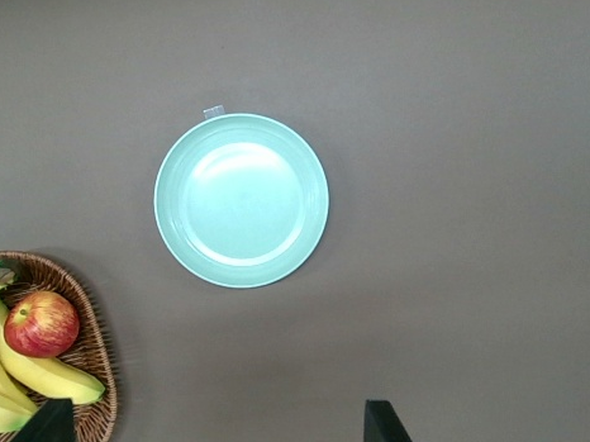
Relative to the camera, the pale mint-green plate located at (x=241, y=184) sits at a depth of 57.3cm.
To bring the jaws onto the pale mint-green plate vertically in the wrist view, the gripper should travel 7.3cm up.
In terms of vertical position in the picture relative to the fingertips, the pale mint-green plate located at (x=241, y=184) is further up.
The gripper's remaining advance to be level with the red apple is 36.0cm.
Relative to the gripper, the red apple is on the left.
